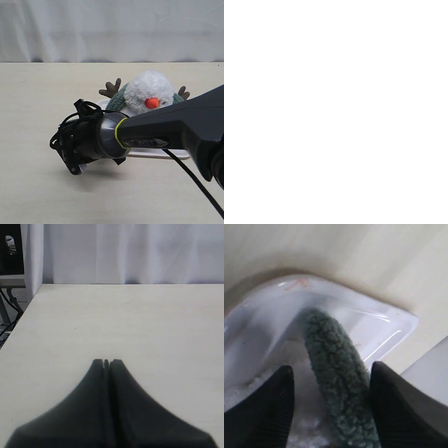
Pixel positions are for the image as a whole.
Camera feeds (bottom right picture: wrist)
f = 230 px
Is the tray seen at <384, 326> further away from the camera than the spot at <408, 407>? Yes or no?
yes
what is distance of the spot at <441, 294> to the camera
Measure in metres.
It's about 0.246 metres away.
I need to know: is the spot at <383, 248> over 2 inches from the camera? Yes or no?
yes
